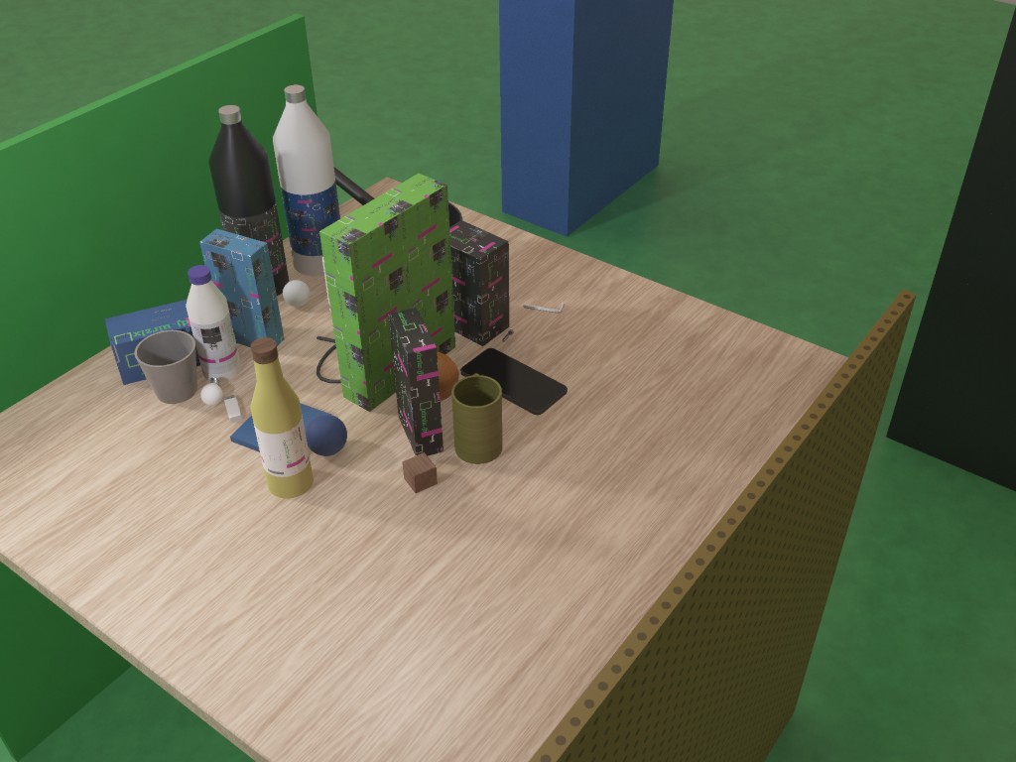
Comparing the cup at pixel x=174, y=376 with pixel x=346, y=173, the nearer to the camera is the cup at pixel x=174, y=376.
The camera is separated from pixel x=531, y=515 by 137 centimetres.
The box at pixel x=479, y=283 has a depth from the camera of 156 centimetres.
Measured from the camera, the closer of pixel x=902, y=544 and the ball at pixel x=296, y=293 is the ball at pixel x=296, y=293.
